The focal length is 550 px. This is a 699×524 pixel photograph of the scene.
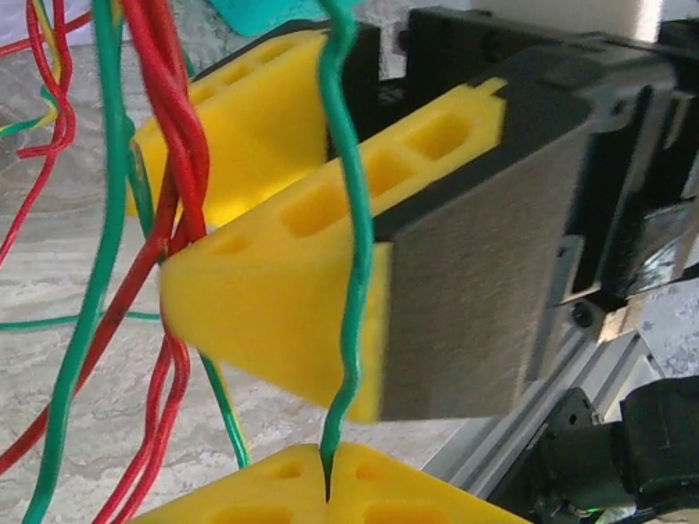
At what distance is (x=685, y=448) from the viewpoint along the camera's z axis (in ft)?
1.166

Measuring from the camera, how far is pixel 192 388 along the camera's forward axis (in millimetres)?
286

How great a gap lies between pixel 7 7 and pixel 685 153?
0.973 feet

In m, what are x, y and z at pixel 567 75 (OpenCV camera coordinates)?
(0.035, -0.030, 0.090)

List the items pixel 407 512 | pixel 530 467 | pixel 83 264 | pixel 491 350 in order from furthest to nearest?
pixel 530 467 > pixel 83 264 > pixel 491 350 > pixel 407 512

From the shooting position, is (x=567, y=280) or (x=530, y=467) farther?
(x=530, y=467)

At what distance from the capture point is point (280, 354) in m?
0.085

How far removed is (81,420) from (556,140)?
0.799 feet

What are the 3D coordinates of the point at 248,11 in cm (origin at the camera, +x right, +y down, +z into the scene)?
(-7.5, -18.7, 40.5)

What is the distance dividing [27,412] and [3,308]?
5.0 centimetres

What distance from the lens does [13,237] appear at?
25.2cm

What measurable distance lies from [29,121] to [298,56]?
8.41 inches

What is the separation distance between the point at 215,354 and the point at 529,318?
0.054m

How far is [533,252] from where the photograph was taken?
8.7 cm

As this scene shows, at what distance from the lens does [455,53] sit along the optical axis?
0.127 metres

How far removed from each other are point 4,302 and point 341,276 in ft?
0.761

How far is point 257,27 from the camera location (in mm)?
421

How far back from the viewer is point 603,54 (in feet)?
0.317

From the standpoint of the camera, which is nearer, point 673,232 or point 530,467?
point 673,232

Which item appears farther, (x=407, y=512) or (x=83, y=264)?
(x=83, y=264)

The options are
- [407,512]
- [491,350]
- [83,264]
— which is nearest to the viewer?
[407,512]

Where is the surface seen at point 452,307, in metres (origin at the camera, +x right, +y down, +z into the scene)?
(0.016, 0.007, 0.085)

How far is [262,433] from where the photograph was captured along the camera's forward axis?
30.2 cm
